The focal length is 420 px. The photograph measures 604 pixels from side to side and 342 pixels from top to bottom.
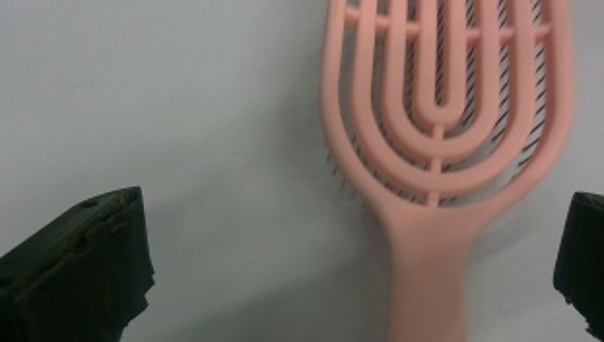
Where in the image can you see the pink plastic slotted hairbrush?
(443, 152)

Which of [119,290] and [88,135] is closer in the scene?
[119,290]

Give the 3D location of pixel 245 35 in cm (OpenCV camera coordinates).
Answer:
(-2.3, -5.4, 17.1)

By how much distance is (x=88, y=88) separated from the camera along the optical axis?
0.548ft

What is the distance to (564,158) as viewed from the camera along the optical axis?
147 millimetres

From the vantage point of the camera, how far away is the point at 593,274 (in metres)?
0.079

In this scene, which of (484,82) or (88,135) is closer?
(484,82)

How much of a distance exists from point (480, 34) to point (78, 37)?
0.504 ft

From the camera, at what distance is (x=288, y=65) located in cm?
16.6

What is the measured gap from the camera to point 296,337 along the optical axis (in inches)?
5.17

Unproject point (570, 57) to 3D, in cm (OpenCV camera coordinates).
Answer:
(7.7, -3.3, 12.0)

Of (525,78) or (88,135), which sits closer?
(525,78)

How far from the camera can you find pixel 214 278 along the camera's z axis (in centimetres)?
13.9

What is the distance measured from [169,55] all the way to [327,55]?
77 millimetres

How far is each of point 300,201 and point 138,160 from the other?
0.061 meters

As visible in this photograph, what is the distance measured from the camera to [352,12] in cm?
12.8

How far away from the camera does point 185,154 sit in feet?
0.509

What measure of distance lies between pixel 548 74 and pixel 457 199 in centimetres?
4.4
